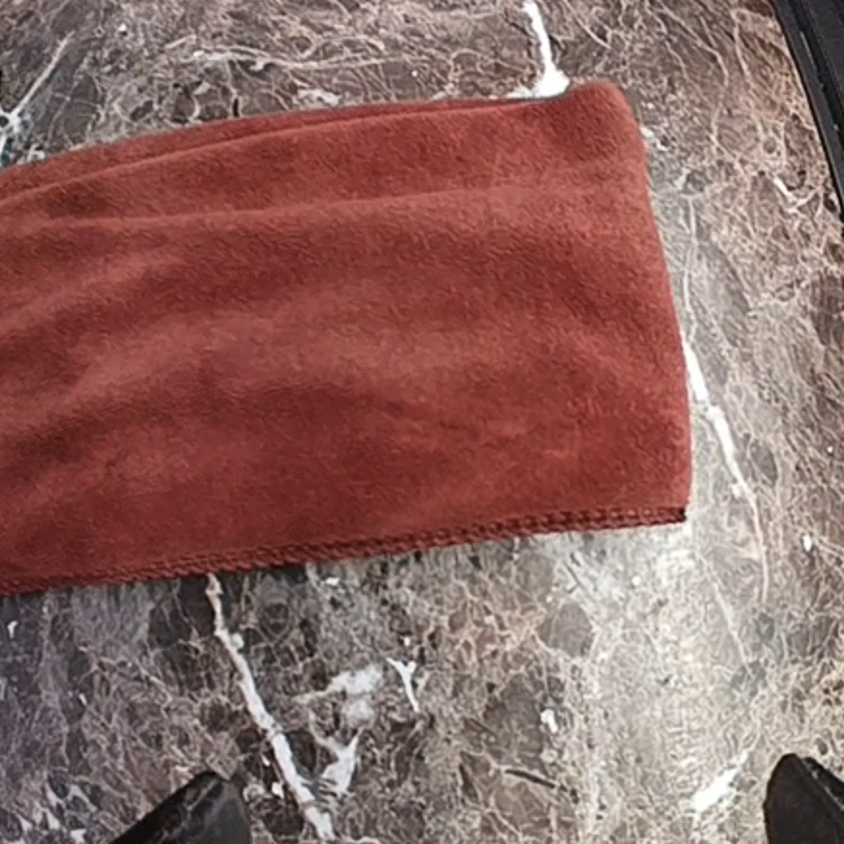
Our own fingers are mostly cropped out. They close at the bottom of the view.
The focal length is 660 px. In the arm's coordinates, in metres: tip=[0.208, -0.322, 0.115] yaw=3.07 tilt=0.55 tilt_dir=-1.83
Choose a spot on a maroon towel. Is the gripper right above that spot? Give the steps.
Maroon towel: at (362, 331)
Where the gripper would land: (468, 680)
Gap right in the picture ≈ -0.029 m
Gap up in the picture ≈ 0.101 m
Picture right, in the arm's axes = (cos(yaw), sin(yaw)) = (cos(3.07), sin(3.07)) = (-0.997, 0.072)
Picture up, in the arm's axes = (-sin(yaw), cos(yaw)) = (-0.072, -0.997)
Move = gap right × picture right + gap up × picture up = -0.029 × (-0.997, 0.072) + 0.101 × (-0.072, -0.997) = (0.022, -0.103) m
Target = tip + move = (0.208, -0.322) + (0.022, -0.103) = (0.230, -0.425) m
Length of the move = √(0.022² + (-0.103)²) = 0.105 m
Lined up (within 0.02 m)? 0.105 ≥ 0.02, so no
